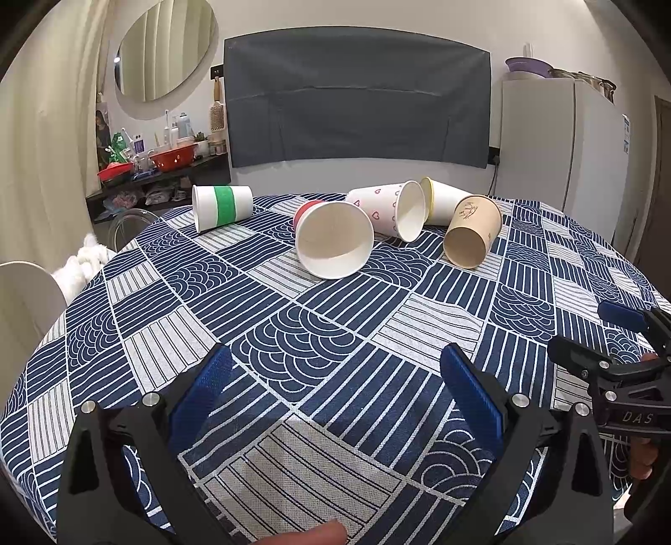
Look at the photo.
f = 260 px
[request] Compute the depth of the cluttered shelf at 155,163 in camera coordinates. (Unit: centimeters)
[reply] 66.1 cm
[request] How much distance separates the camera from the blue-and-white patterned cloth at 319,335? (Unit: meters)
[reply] 0.187 m
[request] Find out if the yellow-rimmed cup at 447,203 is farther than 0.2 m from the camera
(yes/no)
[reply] Yes
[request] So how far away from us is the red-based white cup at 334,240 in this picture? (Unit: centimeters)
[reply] 25.3 cm
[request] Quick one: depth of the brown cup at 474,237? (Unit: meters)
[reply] 0.237 m
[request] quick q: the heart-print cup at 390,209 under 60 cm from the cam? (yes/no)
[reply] Yes
